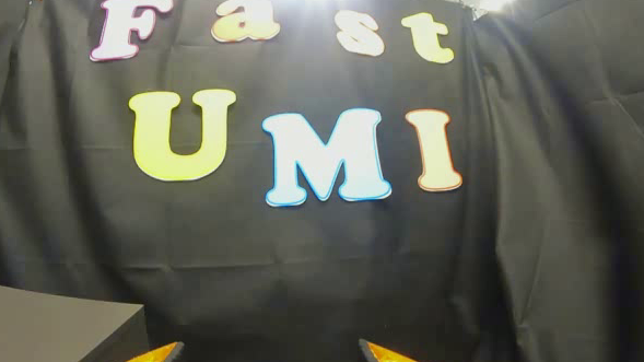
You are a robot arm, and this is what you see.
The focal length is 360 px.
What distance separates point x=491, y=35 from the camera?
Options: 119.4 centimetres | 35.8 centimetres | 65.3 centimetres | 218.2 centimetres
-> 119.4 centimetres
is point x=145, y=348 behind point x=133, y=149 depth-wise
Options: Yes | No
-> No
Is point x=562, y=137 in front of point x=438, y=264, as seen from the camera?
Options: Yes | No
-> Yes
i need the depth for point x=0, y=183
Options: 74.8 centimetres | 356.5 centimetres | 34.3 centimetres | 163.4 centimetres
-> 74.8 centimetres
